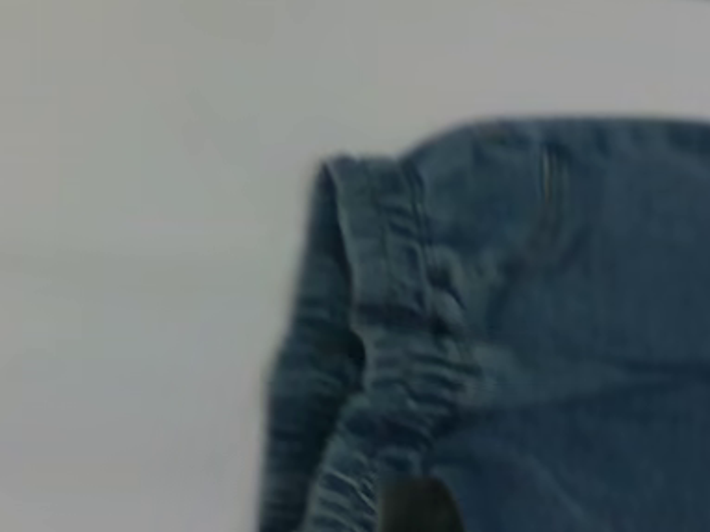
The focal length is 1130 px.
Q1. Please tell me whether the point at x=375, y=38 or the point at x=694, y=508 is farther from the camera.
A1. point at x=375, y=38

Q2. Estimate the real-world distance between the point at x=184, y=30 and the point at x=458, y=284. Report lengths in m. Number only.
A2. 0.206

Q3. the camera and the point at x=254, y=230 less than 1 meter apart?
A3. Yes.

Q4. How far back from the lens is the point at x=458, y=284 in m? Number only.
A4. 0.528

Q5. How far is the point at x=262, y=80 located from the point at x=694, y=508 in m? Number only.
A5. 0.294

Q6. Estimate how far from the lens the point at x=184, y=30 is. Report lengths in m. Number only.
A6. 0.602

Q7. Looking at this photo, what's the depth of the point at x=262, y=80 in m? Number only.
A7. 0.592

